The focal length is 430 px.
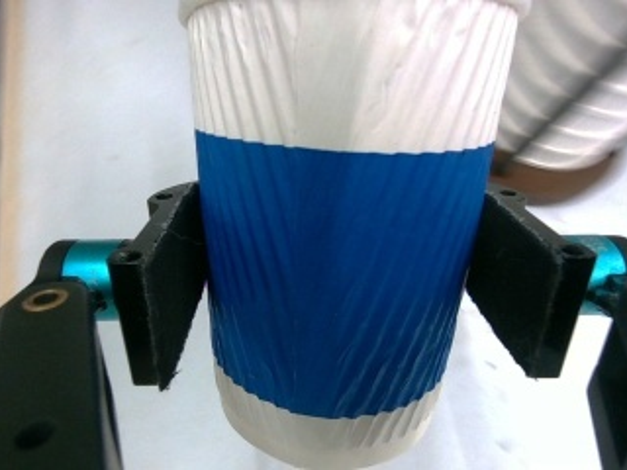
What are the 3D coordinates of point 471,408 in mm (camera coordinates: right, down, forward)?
(67, 73, 182)

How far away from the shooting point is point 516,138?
0.677ft

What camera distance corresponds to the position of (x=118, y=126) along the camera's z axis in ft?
0.698

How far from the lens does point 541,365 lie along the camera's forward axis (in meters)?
0.082

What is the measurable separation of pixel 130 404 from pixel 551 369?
0.152 m

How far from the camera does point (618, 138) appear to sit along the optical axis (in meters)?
0.197

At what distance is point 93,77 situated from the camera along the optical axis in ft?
0.728

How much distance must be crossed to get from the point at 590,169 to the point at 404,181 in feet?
0.643

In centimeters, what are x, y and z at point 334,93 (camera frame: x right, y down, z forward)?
(0.3, -2.2, 6.7)

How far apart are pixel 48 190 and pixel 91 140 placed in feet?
0.107

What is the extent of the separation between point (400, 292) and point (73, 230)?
6.63 inches

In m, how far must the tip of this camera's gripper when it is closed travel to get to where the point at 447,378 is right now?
0.106

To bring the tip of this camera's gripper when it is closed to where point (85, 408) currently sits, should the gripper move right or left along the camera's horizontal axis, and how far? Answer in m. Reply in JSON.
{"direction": "left", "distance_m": 0.031}

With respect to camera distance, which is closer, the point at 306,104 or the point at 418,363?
the point at 306,104

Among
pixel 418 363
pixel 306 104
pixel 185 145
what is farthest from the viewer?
pixel 185 145

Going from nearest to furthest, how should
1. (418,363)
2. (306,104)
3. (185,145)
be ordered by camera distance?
(306,104) < (418,363) < (185,145)

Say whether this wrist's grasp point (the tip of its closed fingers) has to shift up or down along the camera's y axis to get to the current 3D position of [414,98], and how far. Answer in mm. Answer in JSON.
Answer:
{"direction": "up", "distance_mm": 28}

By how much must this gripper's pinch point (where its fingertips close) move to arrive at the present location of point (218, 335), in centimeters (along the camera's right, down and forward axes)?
(-2.6, 1.7, -1.7)

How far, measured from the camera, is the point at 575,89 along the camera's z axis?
0.172m

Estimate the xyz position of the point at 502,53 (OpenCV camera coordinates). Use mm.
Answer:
(33, -32, 76)

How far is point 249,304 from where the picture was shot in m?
0.084

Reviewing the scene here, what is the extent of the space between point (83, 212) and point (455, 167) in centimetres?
17.7

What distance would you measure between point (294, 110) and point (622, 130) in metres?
0.186

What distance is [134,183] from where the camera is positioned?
0.664ft

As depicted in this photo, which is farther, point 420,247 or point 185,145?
point 185,145

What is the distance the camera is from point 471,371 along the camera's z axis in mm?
188
